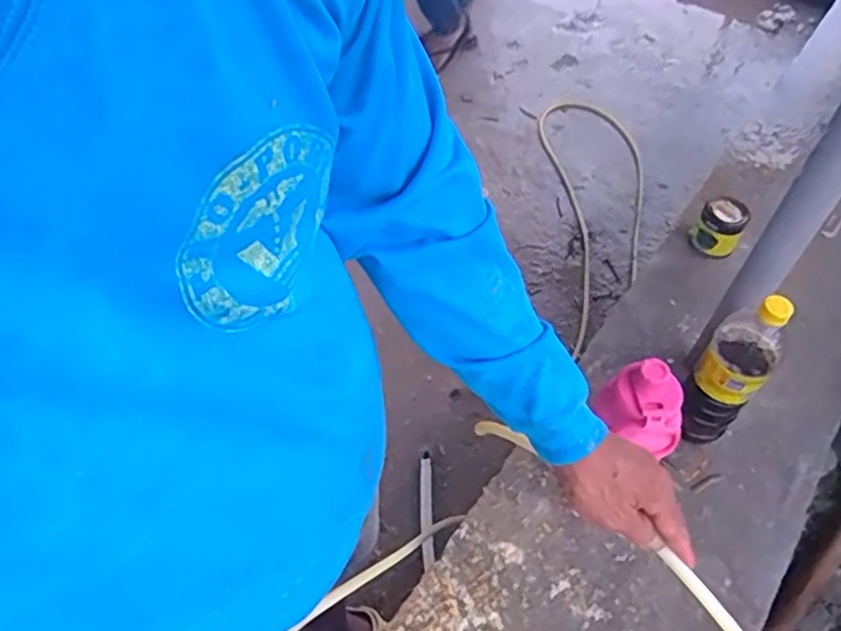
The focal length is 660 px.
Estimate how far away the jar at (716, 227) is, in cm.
110.0
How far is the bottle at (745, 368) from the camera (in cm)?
81.9
